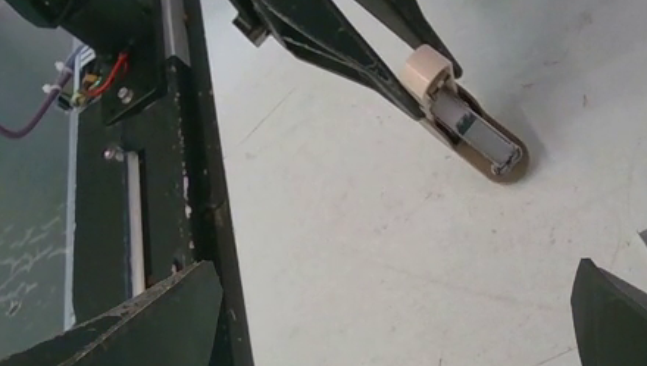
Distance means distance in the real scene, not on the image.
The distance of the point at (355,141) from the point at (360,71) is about 0.12 m.
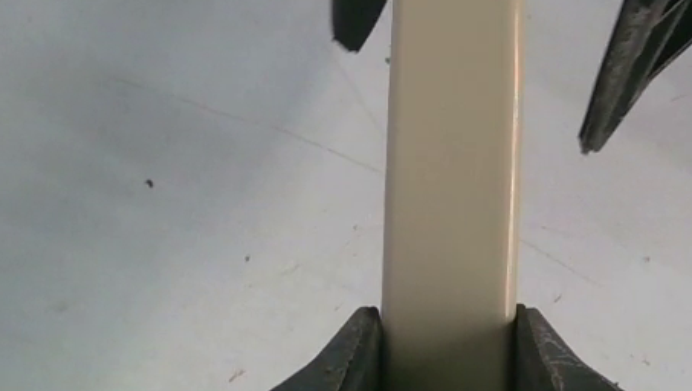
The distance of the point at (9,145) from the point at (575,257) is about 0.28 m.
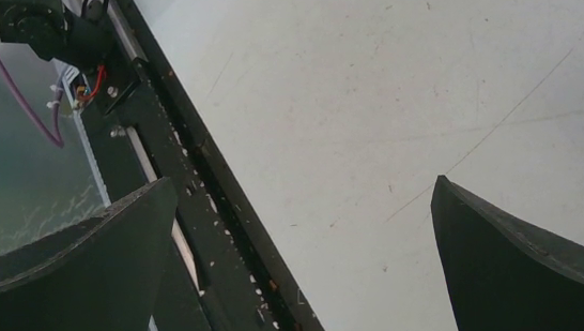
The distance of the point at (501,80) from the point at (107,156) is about 0.45 m.
